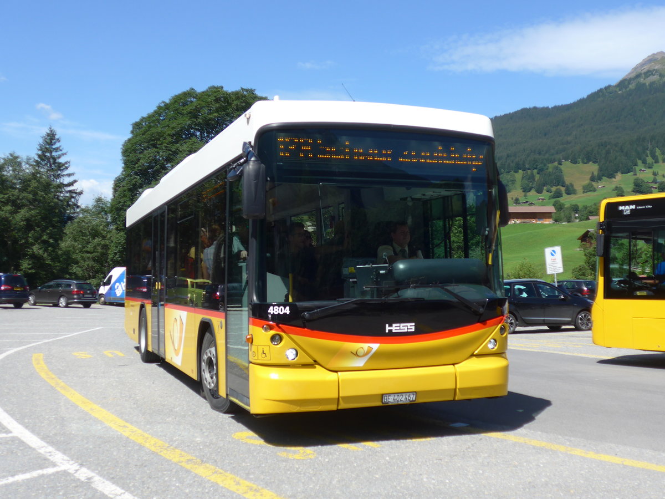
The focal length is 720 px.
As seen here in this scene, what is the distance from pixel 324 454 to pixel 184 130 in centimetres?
4107

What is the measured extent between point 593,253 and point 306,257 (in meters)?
60.8

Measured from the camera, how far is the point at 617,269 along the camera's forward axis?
1272cm

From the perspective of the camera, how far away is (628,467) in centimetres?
546

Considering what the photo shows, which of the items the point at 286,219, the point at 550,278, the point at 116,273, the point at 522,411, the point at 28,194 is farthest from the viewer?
the point at 550,278

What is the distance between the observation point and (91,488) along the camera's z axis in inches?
197

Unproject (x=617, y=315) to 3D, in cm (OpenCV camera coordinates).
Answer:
(501, 116, 1269)

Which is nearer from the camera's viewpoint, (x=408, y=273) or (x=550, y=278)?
(x=408, y=273)

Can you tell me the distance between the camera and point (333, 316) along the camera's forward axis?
608 centimetres

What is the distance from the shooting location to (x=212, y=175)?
780 centimetres

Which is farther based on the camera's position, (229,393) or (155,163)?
(155,163)

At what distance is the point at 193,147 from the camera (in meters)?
43.0

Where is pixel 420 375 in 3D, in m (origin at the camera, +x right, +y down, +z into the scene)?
(0.77, 1.10, 6.32)

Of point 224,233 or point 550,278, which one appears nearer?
point 224,233

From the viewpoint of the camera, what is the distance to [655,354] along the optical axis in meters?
15.4

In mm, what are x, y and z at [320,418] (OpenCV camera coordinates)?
(-126, 1782, 7621)

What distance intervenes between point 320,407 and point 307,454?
0.39 meters

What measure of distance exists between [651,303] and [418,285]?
7.54 meters

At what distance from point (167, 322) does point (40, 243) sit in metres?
50.3

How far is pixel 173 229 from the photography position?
1008 cm

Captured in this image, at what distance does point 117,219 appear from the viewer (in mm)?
46281

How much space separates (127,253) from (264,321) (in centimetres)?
1000

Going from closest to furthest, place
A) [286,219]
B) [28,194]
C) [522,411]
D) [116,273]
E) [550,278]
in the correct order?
1. [286,219]
2. [522,411]
3. [116,273]
4. [28,194]
5. [550,278]
